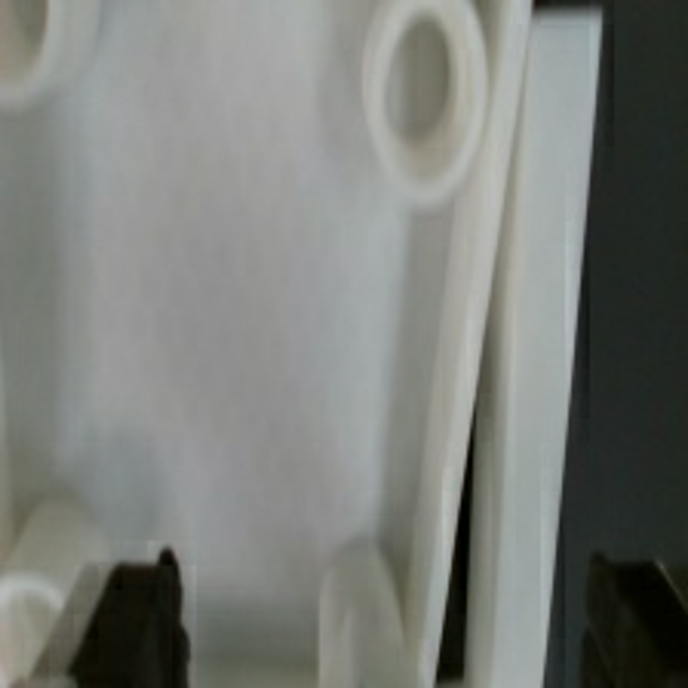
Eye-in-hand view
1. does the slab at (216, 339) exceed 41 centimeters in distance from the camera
No
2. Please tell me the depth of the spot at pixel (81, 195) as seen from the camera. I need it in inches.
6.3 inches
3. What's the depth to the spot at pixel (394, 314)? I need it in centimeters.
17.6 centimeters
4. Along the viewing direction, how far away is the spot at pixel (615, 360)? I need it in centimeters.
18.9 centimeters
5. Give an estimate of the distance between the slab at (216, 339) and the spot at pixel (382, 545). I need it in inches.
3.1 inches
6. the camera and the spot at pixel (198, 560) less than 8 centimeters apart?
No
